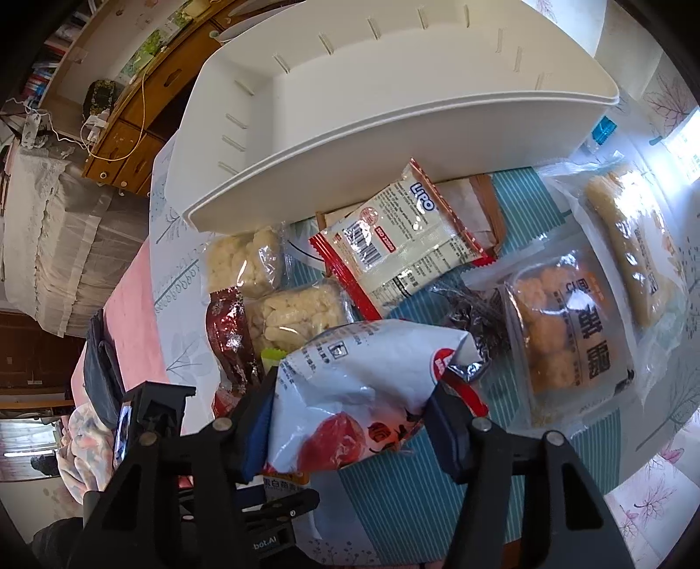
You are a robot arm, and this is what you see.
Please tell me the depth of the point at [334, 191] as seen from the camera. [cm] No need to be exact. 17 centimetres
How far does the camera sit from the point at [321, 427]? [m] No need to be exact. 0.10 metres
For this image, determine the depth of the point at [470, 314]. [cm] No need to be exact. 15 centimetres
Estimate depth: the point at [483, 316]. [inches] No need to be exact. 6 inches
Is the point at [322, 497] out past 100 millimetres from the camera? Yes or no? Yes
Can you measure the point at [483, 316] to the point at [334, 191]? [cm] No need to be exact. 12 centimetres
